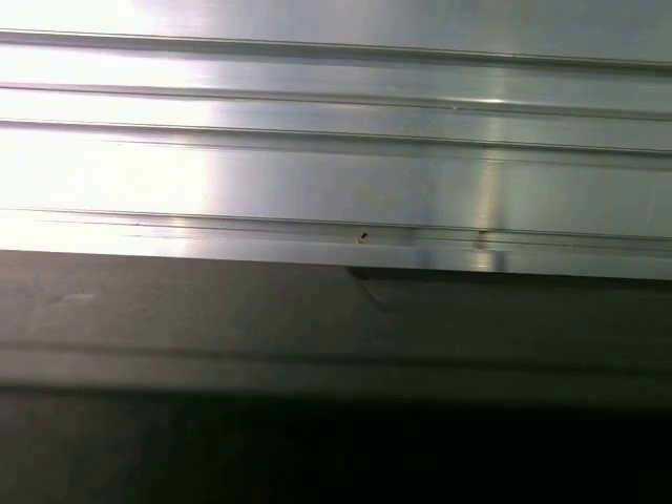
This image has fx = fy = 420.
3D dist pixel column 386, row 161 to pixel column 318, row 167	32 mm.
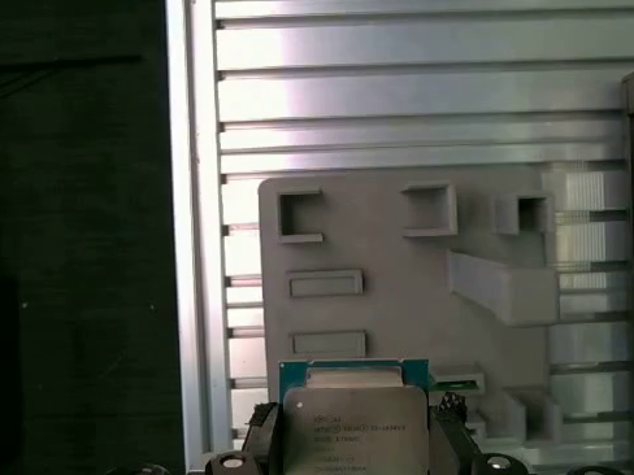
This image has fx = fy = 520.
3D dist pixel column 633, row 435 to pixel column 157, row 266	1037 mm.
